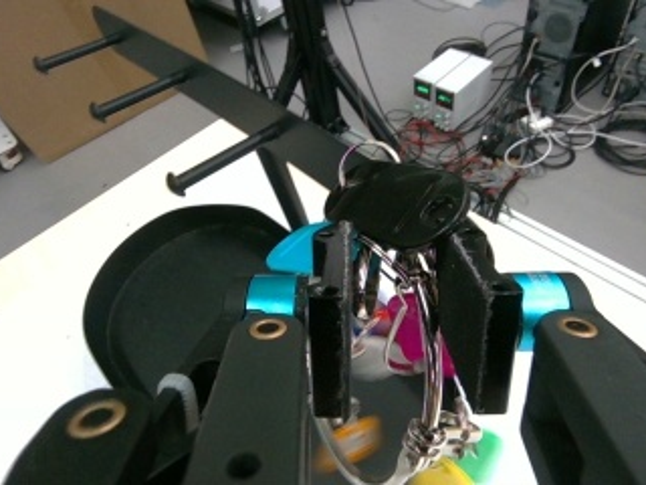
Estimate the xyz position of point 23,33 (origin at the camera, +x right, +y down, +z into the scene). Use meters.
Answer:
(-0.917, -0.642, 1.392)

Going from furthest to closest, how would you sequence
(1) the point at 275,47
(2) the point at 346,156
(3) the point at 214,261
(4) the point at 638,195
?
(1) the point at 275,47
(4) the point at 638,195
(3) the point at 214,261
(2) the point at 346,156

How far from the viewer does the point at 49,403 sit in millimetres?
312

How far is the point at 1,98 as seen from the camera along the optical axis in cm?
145.2

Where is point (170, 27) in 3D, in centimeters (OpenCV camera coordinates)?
(-56.4, -80.1, 165.8)

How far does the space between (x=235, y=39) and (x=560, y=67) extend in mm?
1414

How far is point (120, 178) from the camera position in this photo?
1.53 meters

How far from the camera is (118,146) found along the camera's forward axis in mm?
1652

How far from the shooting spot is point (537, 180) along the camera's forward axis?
1.22m

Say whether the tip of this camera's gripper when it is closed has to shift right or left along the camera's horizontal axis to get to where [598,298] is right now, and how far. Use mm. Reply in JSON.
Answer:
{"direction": "right", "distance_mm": 186}

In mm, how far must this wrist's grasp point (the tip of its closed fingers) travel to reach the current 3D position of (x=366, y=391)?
178

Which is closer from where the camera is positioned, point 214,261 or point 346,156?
point 346,156

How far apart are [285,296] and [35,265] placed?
0.43 m

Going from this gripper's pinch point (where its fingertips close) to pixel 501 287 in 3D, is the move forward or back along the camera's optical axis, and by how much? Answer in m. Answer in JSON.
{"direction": "back", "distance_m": 0.036}

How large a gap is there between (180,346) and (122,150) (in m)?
1.51

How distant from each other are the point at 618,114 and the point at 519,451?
4.613ft

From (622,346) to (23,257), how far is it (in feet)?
1.63

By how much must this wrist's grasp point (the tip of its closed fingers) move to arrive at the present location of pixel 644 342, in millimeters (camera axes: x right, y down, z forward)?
(202, 59, 170)

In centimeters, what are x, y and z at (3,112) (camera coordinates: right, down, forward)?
(-104.0, -42.5, 148.2)

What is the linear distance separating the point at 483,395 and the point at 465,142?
1.39 metres

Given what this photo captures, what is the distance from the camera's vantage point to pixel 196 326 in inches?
12.93

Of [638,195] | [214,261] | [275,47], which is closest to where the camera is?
[214,261]

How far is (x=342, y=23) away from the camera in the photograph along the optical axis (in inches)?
79.51

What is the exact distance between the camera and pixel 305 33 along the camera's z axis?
3.615 feet

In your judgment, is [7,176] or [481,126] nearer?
[481,126]

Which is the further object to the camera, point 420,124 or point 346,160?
point 420,124

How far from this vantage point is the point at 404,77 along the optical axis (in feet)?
5.48
